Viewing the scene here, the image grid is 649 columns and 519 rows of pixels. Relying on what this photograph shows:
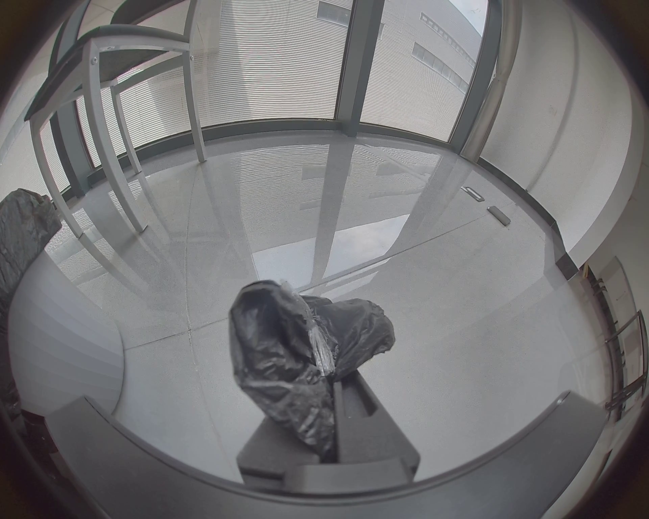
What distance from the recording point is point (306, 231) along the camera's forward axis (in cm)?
33.2

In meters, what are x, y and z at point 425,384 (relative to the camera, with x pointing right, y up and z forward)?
(0.134, -0.165, 0.181)

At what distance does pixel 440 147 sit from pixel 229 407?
221.8cm

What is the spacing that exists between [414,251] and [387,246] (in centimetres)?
6.1

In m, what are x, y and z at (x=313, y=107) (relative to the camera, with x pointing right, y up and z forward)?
(-0.059, 0.888, 0.818)

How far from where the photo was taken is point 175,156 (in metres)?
0.539

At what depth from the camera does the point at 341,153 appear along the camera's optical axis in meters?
0.662

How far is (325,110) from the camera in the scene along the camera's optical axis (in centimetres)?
85.9

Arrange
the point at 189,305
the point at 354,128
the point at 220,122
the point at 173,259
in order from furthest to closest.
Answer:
1. the point at 354,128
2. the point at 220,122
3. the point at 173,259
4. the point at 189,305

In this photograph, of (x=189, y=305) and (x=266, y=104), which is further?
(x=266, y=104)

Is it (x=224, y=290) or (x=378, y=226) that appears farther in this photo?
(x=378, y=226)

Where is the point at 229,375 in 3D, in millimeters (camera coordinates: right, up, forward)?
(-111, -136, 167)

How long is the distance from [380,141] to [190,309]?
122.7 centimetres

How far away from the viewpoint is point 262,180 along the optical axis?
44.3cm

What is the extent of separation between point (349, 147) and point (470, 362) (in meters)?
0.881

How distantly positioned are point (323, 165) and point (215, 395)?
63.2 cm

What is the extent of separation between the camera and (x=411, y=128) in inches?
46.75

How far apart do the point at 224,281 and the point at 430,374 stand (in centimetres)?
32.5

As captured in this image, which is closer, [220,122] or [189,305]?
[189,305]

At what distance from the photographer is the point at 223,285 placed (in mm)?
239

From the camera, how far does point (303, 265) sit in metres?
0.281

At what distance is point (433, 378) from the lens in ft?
0.607

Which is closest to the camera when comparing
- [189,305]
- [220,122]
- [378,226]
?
[189,305]
